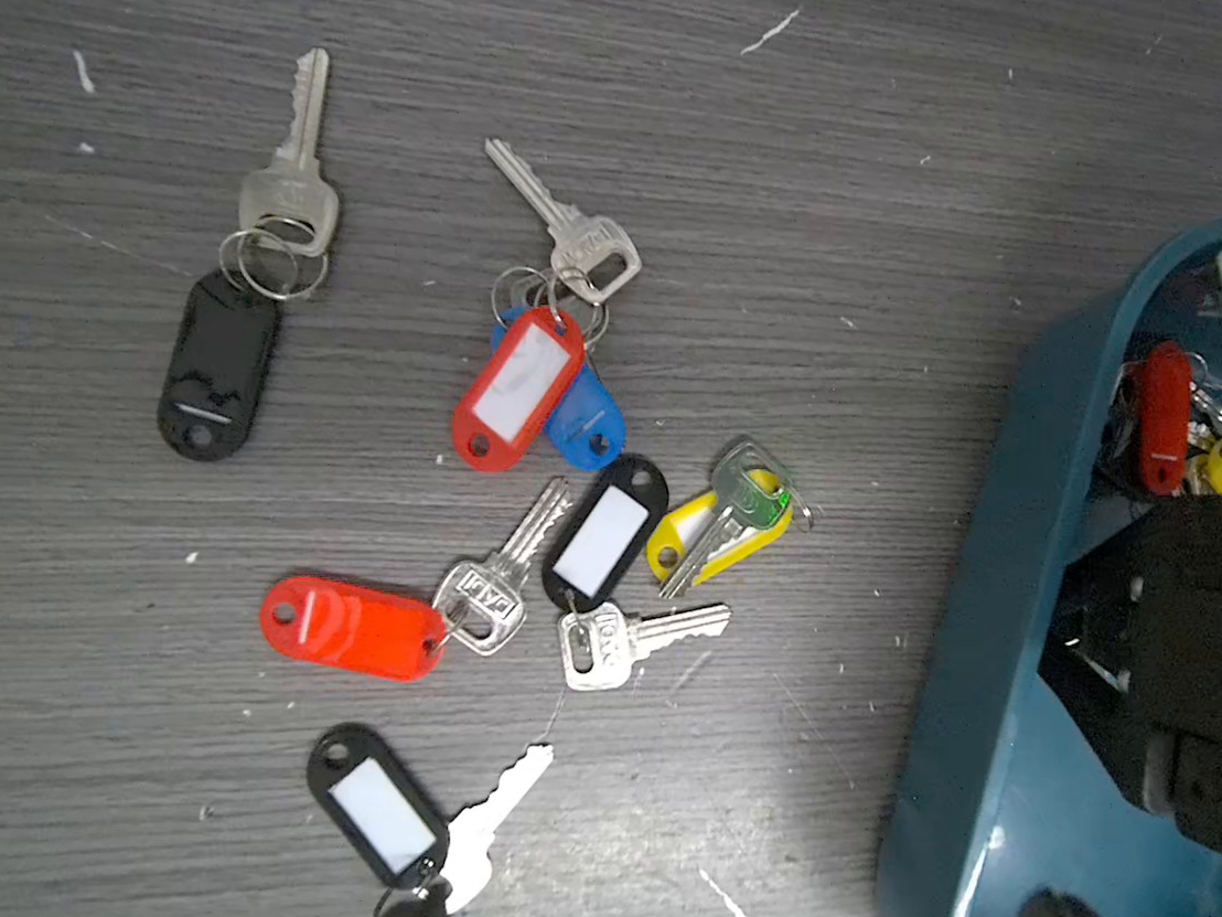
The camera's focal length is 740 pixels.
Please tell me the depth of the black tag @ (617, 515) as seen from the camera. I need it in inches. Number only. 8.8
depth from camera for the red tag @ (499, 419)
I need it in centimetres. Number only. 21.0
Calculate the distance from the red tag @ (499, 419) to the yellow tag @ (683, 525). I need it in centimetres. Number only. 6.1
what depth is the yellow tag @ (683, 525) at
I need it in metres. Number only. 0.228
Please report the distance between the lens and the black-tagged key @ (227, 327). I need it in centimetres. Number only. 19.8
